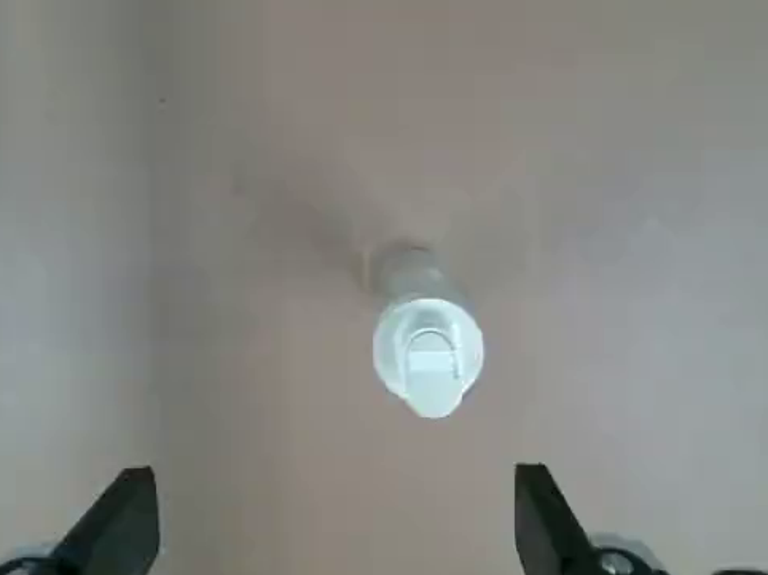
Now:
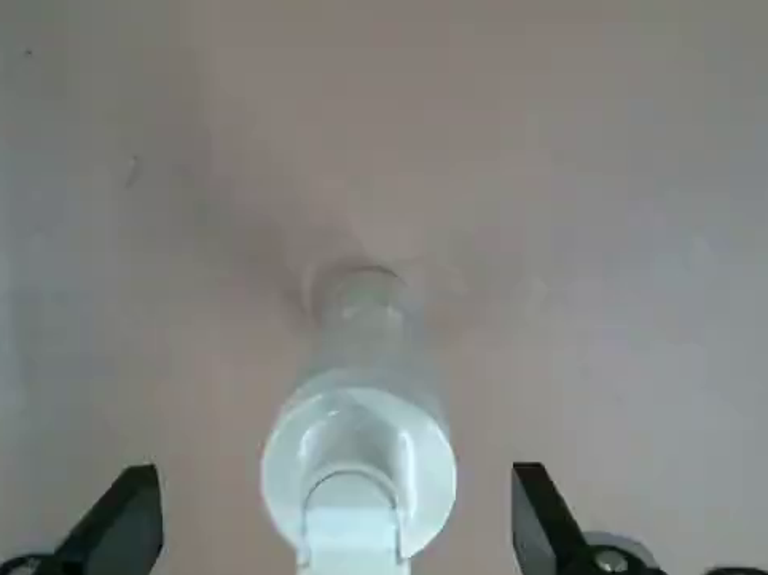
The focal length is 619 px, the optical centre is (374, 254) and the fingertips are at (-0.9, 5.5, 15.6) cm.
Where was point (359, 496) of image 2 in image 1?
[433, 344]
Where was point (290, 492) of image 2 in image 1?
[394, 361]
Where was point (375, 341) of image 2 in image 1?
[426, 288]
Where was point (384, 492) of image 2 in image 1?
[448, 343]
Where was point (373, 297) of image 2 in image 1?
[420, 264]
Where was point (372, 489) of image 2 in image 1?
[439, 341]
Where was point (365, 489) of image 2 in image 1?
[435, 341]
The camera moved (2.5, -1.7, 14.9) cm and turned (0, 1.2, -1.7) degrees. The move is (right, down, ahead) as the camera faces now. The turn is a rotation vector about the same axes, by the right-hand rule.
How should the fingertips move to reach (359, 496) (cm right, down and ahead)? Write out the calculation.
In image 1: (433, 344)
Lens distortion: small
Without the rotation = (433, 344) rotated by (0, -1.2, 1.7) degrees = (417, 345)
Disparity in y = 345 − 496 = -151 px
Pixels from centre = 345 − 254 = 91 px
Depth = (focal length × move down − pixels from centre × move ahead) ÷ disparity = (619 × (-1.7) − 91 × 14.9) ÷ (-151) = (-1052.3 − 1355.9) ÷ (-151) = -2408.2 ÷ (-151) = 15.9 cm
Right of the camera = (x − centre x) × depth ÷ focal length = (359 − 374) × 15.9 ÷ 619 = -0.4 cm
Down from the camera = (y − centre y) × depth ÷ focal length = (496 − 254) × 15.9 ÷ 619 = 6.2 cm
From the fingertips = (right, down, depth) − fingertips = (-0.4, 6.2, 15.9) − (-0.9, 5.5, 15.6) = (0.5, 0.7, 0.3) cm
If I closed now, would that point be between the fingertips? yes
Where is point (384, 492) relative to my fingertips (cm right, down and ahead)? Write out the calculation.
In image 1: (448, 343)
Lens distortion: small
Without the rotation = (448, 343) rotated by (0, -1.2, 1.7) degrees = (432, 345)
Disparity in y = 345 − 492 = -147 px
Pixels from centre = 345 − 254 = 91 px
Depth = (focal length × move down − pixels from centre × move ahead) ÷ disparity = (619 × (-1.7) − 91 × 14.9) ÷ (-147) = (-1052.3 − 1355.9) ÷ (-147) = -2408.2 ÷ (-147) = 16.4 cm
Right of the camera = (x − centre x) × depth ÷ focal length = (384 − 374) × 16.4 ÷ 619 = 0.3 cm
Down from the camera = (y − centre y) × depth ÷ focal length = (492 − 254) × 16.4 ÷ 619 = 6.3 cm
From the fingertips = (right, down, depth) − fingertips = (0.3, 6.3, 16.4) − (-0.9, 5.5, 15.6) = (1.2, 0.8, 0.8) cm
If I closed now, would that point be between the fingertips? maybe
